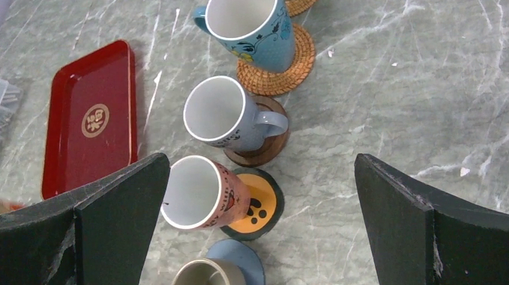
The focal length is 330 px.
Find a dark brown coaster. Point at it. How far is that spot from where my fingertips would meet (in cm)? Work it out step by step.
Where the fingertips would meet: pixel (260, 160), depth: about 14.9 cm
Dark brown coaster: pixel (253, 226), depth: about 36.0 cm
Forward = object depth - fingertip depth = 36.0 - 14.9 = 21.1 cm
Right of the fingertips: about -1.7 cm
Down from the fingertips: about 9.9 cm
Straight-line distance = sqrt(forward^2 + right^2 + down^2) = sqrt(21.1^2 + (-1.7)^2 + 9.9^2) = 23.4 cm
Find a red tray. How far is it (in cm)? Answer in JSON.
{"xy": [91, 128], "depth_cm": 50.5}
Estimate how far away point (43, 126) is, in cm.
55.4
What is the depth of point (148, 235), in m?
0.126
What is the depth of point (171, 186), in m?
0.318
